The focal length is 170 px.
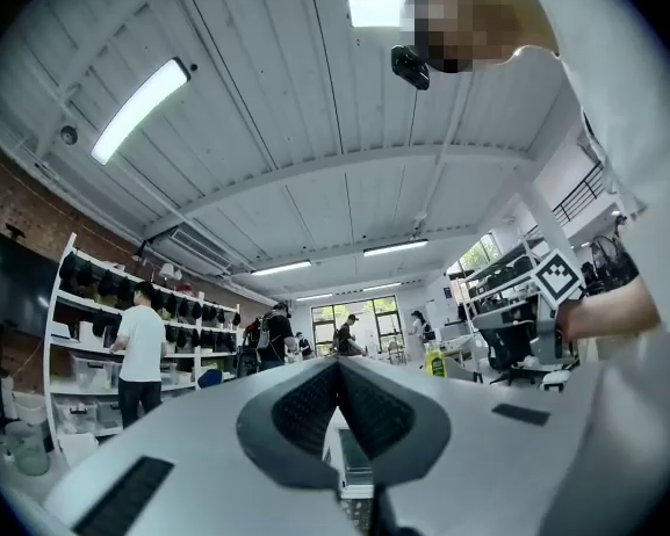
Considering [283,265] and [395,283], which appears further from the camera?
[395,283]

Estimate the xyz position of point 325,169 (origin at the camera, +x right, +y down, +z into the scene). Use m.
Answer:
(-0.093, -1.000, 1.647)

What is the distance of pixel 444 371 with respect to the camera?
0.423 meters

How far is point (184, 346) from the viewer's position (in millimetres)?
1884

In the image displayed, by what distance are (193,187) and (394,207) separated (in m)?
2.779

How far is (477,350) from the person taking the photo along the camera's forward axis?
2914 millimetres

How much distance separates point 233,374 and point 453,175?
494.1cm

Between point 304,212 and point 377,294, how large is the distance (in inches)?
127.13

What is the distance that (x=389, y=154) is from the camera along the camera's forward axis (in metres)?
1.585

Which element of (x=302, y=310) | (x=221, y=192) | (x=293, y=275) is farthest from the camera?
(x=302, y=310)

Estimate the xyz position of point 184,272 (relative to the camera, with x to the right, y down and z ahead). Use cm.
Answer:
(-286.2, 7.4, 271.5)

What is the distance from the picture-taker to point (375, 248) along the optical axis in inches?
117.24

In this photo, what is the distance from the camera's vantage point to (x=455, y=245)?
3825 mm

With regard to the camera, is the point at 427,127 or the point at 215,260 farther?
the point at 215,260

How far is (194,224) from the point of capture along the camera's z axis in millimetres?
2028

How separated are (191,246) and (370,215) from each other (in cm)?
290.4

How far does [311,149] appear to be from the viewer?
5.181 ft

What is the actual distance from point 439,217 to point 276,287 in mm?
4432

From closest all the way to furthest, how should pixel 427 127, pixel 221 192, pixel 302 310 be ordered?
pixel 427 127 < pixel 221 192 < pixel 302 310

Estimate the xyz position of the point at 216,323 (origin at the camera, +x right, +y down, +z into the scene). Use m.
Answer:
(-2.090, 0.976, 2.673)

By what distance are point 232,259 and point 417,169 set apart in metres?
3.597

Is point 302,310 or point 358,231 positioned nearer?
point 358,231

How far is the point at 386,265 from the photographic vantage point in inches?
177.13
